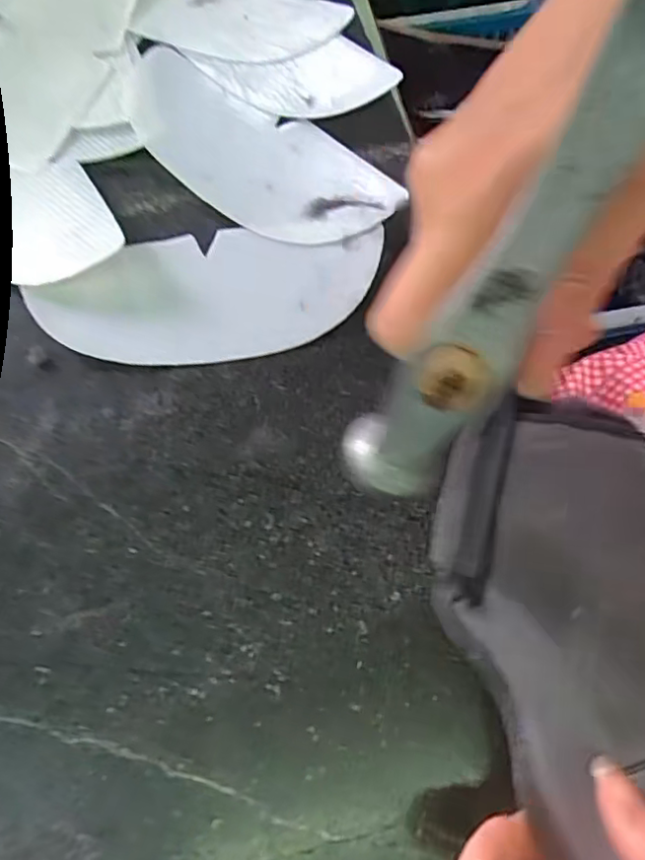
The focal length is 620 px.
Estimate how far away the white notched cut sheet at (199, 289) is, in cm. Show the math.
Endpoints: (23, 301), (383, 250)
Physical span ≈ 16.9 cm
Apparent span = √((383 − 23)² + (301 − 250)²) = 364 px
Distance from the camera = focal length × physical span / apparent span = 620 × 16.9 / 364 = 28.8 cm
